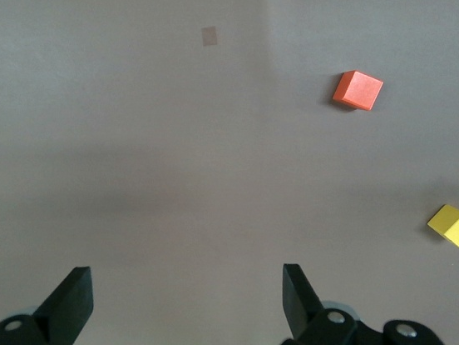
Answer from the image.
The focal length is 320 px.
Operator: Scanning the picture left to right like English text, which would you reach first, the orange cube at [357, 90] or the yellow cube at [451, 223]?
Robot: the orange cube
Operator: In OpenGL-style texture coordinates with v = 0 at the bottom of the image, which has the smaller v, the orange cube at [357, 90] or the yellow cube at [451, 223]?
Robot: the yellow cube
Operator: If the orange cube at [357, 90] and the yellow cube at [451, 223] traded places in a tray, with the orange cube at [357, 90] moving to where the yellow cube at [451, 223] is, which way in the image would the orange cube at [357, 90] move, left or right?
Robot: right
